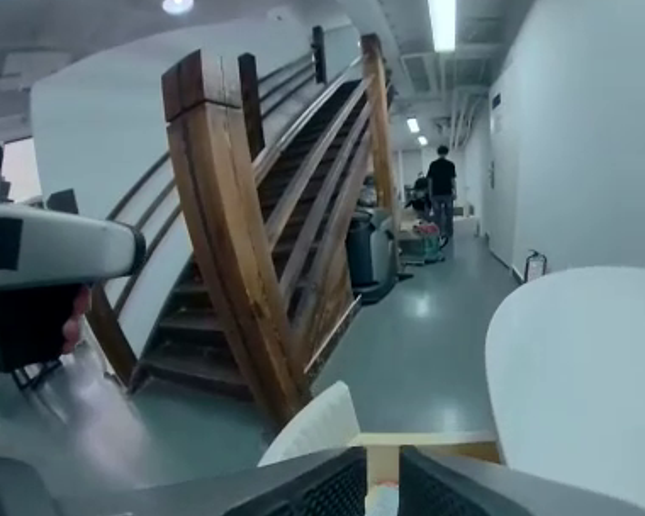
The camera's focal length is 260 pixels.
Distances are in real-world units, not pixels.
The distance from the spot at (x=589, y=401) to the spot at (x=157, y=336) is 228 centimetres.
Comparing how far the spot at (x=386, y=438) and the spot at (x=157, y=336) are from the camera, the nearer is the spot at (x=386, y=438).
Along the camera's viewing axis, the spot at (x=326, y=459) is 8 centimetres out.
The estimated distance from the spot at (x=353, y=459) to the spot at (x=386, y=438) is 20 centimetres.
